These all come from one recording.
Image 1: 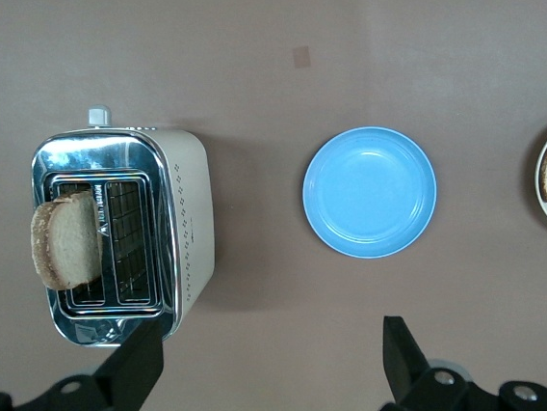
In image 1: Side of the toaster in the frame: left.
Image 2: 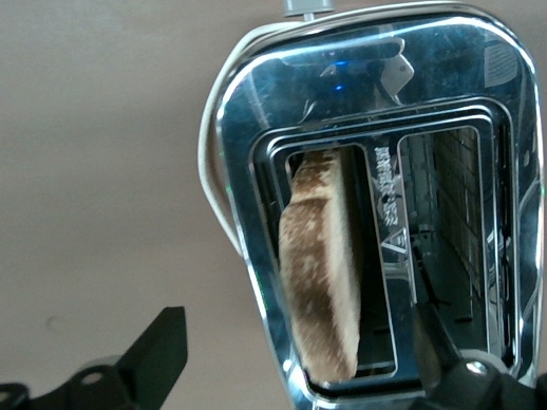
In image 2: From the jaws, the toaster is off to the right as seen in the photo.
